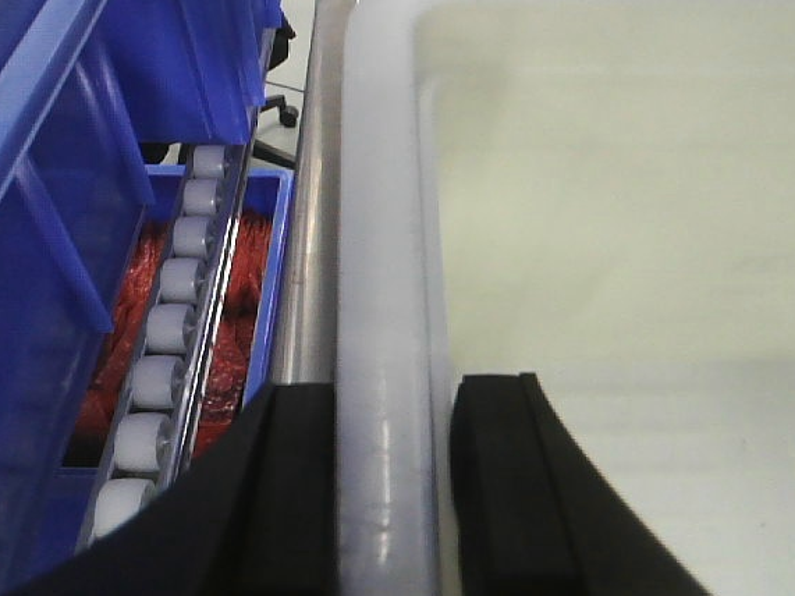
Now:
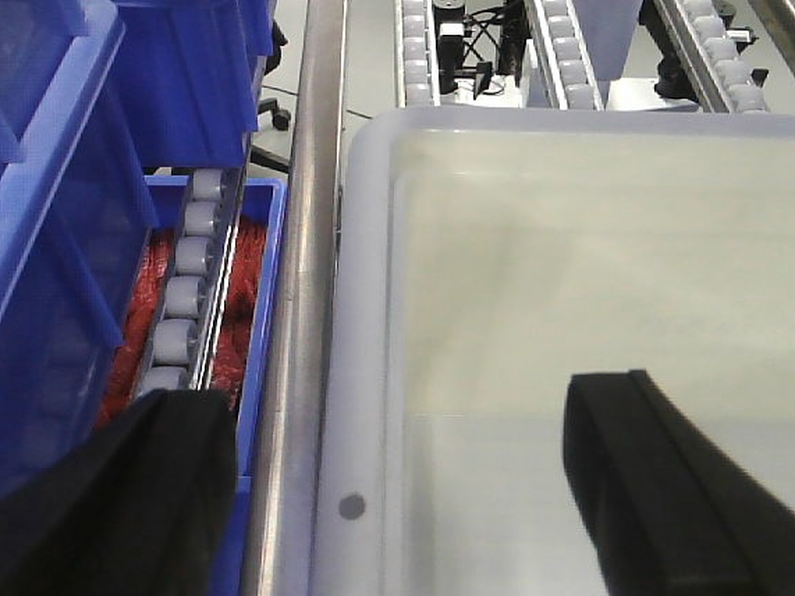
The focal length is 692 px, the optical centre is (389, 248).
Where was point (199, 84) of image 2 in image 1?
[201, 49]
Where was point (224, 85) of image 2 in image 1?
[228, 51]
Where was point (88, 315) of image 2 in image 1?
[73, 295]
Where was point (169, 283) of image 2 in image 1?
[165, 265]
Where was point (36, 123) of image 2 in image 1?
[12, 70]
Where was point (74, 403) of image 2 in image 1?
[56, 393]
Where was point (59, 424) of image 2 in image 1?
[37, 415]
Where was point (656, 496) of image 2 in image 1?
on the gripper
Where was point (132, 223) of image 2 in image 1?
[126, 198]
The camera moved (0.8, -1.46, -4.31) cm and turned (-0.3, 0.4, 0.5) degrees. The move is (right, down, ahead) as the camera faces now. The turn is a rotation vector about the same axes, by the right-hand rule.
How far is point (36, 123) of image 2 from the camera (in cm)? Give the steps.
Same point in image 1: (12, 70)
Lens distortion: small
Corrected for the turn = (12, 70) rotated by (0.3, -0.4, -0.5) degrees = (4, 69)
Shift in y = 69 − 123 = -54 px
Pixels from centre = 69 − 248 = -179 px
Depth = (focal length × move down − pixels from centre × move ahead) ÷ shift = (692 × (-1.46) − (-179) × (-4.31)) ÷ (-54) = (-1010.32 − 771.49) ÷ (-54) = -1781.81 ÷ (-54) = 33.0 cm
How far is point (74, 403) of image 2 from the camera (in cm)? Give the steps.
Same point in image 1: (56, 393)
Lens distortion: small
Corrected for the turn = (56, 393) rotated by (0.3, -0.4, -0.5) degrees = (52, 393)
Shift in x = 52 − 74 = -22 px
Pixels from centre = 52 − 389 = -337 px
Depth = (focal length × move right − pixels from centre × move ahead) ÷ shift = (692 × 0.8 − (-337) × (-4.31)) ÷ (-22) = (553.6 − 1452.47) ÷ (-22) = -898.87 ÷ (-22) = 40.9 cm
